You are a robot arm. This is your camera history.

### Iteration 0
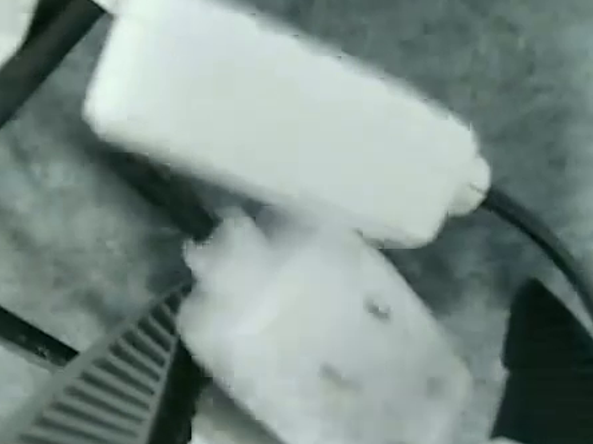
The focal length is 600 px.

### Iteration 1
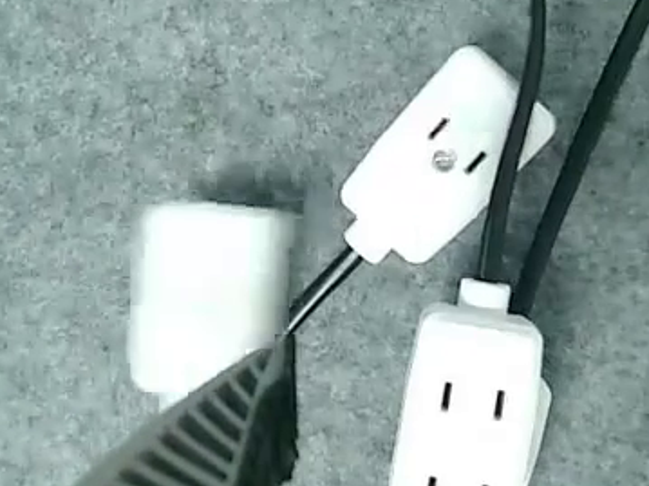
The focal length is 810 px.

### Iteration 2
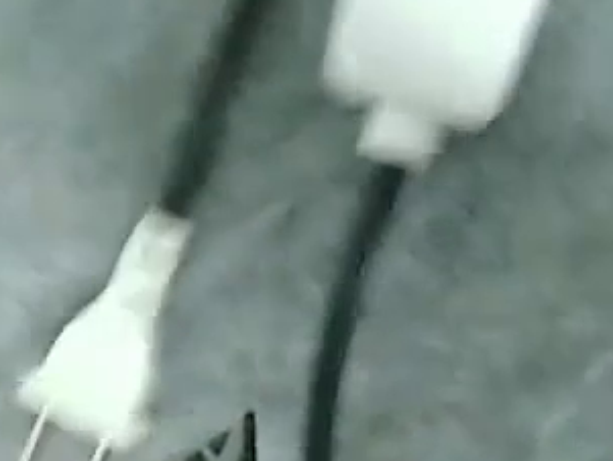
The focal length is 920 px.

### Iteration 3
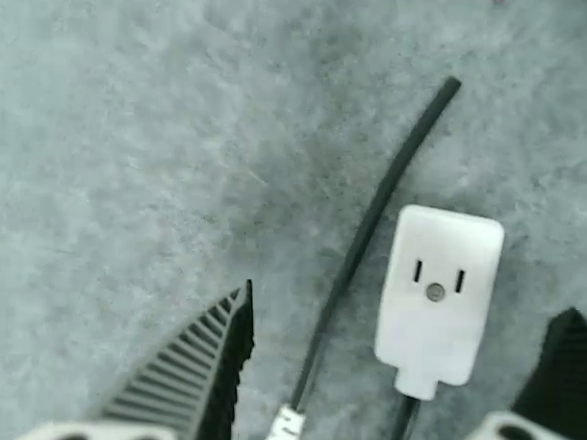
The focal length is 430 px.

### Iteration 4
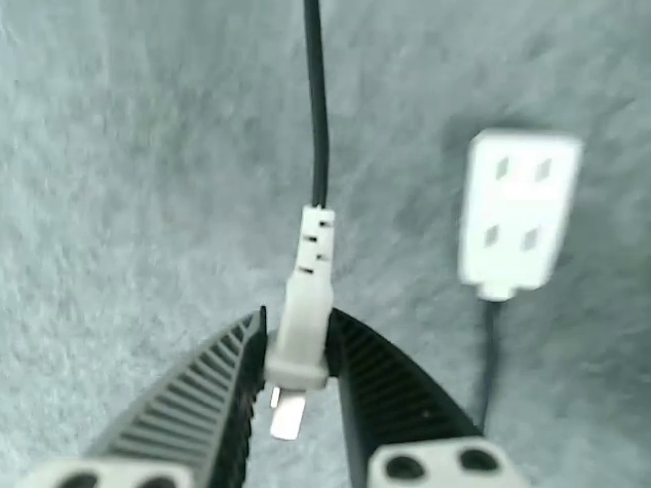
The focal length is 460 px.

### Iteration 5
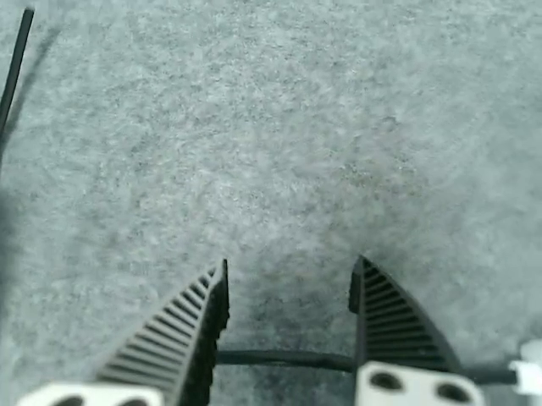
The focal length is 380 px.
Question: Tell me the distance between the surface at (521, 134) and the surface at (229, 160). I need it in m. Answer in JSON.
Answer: {"estimate_m": 0.156}

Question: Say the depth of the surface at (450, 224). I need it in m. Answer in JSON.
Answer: {"estimate_m": 0.179}

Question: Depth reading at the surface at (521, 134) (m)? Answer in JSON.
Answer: {"estimate_m": 0.205}

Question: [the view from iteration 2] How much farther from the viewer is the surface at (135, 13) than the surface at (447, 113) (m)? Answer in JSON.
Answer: {"estimate_m": 0.023}

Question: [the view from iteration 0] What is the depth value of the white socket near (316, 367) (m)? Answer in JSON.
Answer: {"estimate_m": 0.095}

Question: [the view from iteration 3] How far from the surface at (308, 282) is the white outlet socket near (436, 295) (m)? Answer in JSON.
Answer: {"estimate_m": 0.050}

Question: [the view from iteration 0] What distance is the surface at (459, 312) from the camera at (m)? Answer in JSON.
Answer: {"estimate_m": 0.120}

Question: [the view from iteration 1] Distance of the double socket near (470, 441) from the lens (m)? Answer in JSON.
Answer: {"estimate_m": 0.181}

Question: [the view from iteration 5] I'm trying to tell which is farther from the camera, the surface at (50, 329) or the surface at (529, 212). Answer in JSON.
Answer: {"estimate": "surface at (529, 212)"}

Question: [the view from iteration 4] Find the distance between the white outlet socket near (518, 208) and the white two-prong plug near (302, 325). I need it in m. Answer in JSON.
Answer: {"estimate_m": 0.081}

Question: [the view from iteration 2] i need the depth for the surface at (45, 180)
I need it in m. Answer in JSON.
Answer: {"estimate_m": 0.179}

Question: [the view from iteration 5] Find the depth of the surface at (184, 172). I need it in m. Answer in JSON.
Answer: {"estimate_m": 0.186}

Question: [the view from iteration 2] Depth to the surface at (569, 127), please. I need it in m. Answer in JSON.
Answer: {"estimate_m": 0.159}

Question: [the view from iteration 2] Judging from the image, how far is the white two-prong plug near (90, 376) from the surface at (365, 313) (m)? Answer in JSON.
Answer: {"estimate_m": 0.054}

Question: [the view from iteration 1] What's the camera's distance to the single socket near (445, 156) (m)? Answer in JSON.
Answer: {"estimate_m": 0.191}

